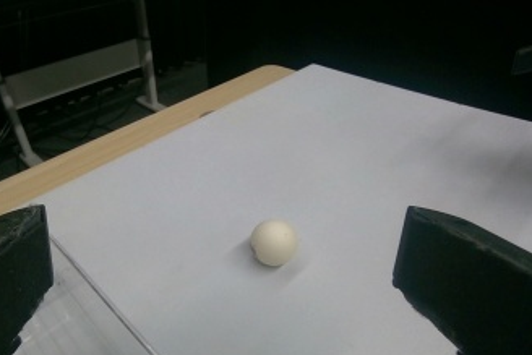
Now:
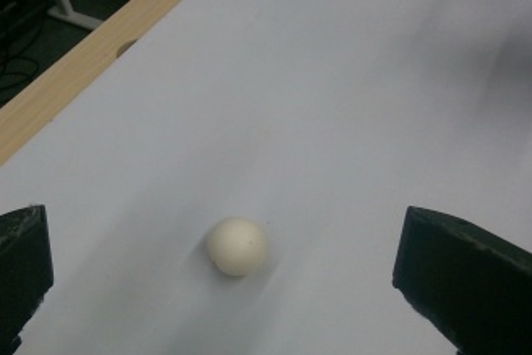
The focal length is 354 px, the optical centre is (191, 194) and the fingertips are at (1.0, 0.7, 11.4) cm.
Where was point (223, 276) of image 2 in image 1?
[260, 265]
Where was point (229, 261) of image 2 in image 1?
[267, 245]
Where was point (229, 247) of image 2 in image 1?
[268, 236]
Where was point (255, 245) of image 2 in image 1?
[289, 237]
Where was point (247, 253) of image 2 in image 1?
[282, 243]
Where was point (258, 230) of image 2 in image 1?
[292, 230]
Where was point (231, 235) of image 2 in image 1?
[270, 228]
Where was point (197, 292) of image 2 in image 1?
[237, 276]
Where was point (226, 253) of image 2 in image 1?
[264, 240]
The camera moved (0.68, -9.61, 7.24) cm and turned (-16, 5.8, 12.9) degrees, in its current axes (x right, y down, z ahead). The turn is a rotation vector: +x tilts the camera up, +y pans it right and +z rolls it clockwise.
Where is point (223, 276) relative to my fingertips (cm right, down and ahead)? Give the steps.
Same point in image 1: (260, 265)
Lens distortion: small
With the camera's turn undone = (260, 265) rotated by (16, -5.8, -12.9) degrees = (226, 153)
Disparity in y = 153 - 276 = -123 px
Pixels from centre = 153 - 194 = -41 px
Depth = (focal length * move down - pixels from centre * move ahead) / disparity = (354 * (-9.61) - (-41) * 7.24) / (-123) = (-3401.94 - (-296.84)) / (-123) = -3105.1 / (-123) = 25.2 cm
Right of the camera = (x - centre x) * depth / focal length = (223 - 191) * 25.2 / 354 = 2.3 cm
Down from the camera = (y - centre y) * depth / focal length = (276 - 194) * 25.2 / 354 = 5.8 cm
Offset = (right, down, depth) - fingertips = (2.3, 5.8, 25.2) - (1.0, 0.7, 11.4) = (1.3, 5.1, 13.8) cm
Is that point where the fingertips would close? no
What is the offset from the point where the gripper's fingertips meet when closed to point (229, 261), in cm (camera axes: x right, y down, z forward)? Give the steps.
Same point in image 1: (267, 245)
Lens distortion: small
With the camera's turn undone = (267, 245) rotated by (16, -5.8, -12.9) degrees = (229, 132)
Disparity in y = 132 - 261 = -129 px
Pixels from centre = 132 - 194 = -62 px
Depth = (focal length * move down - pixels from centre * move ahead) / disparity = (354 * (-9.61) - (-62) * 7.24) / (-129) = (-3401.94 - (-448.88)) / (-129) = -2953.06 / (-129) = 22.9 cm
Right of the camera = (x - centre x) * depth / focal length = (229 - 191) * 22.9 / 354 = 2.5 cm
Down from the camera = (y - centre y) * depth / focal length = (261 - 194) * 22.9 / 354 = 4.3 cm
Offset = (right, down, depth) - fingertips = (2.5, 4.3, 22.9) - (1.0, 0.7, 11.4) = (1.5, 3.6, 11.5) cm
Is that point where the fingertips would close? no
